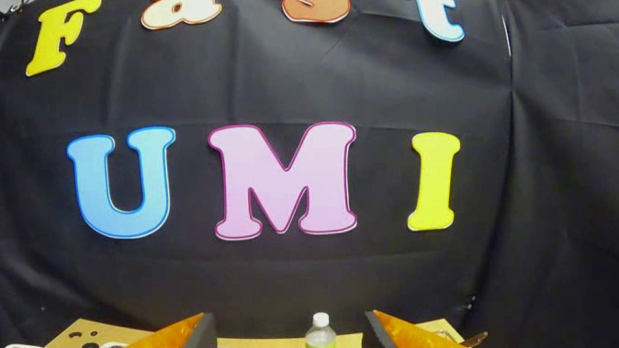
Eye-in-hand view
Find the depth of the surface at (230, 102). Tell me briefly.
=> Depth: 68.9 cm.
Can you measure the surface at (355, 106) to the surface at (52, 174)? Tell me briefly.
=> Estimated: 88.3 cm.
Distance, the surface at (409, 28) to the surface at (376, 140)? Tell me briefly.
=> 40.4 cm or so.
